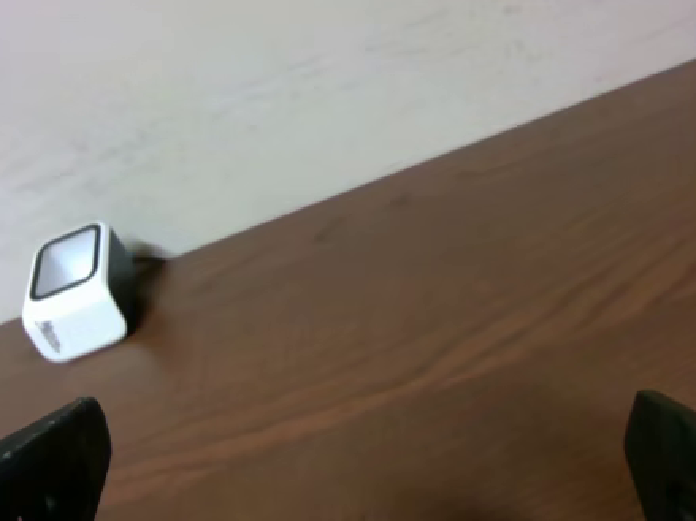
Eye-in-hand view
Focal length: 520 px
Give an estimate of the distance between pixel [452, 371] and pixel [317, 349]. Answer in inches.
Roughly 4.4 inches in a straight line.
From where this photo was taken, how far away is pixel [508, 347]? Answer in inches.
About 13.0 inches from the camera.
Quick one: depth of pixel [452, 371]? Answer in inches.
Roughly 13.0 inches from the viewpoint.
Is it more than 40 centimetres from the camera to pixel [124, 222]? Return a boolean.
True
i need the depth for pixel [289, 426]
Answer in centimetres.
33.7 centimetres.
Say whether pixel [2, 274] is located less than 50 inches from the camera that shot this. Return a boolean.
True
